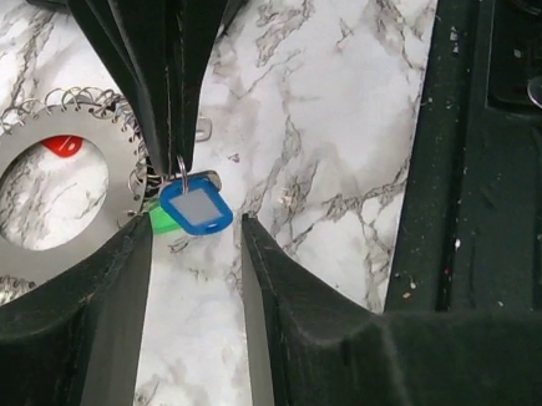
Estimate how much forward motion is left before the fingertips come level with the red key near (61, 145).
16.1 centimeters
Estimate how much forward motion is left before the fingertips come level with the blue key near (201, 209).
3.2 centimeters
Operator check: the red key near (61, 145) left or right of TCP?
left
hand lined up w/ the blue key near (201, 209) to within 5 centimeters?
yes
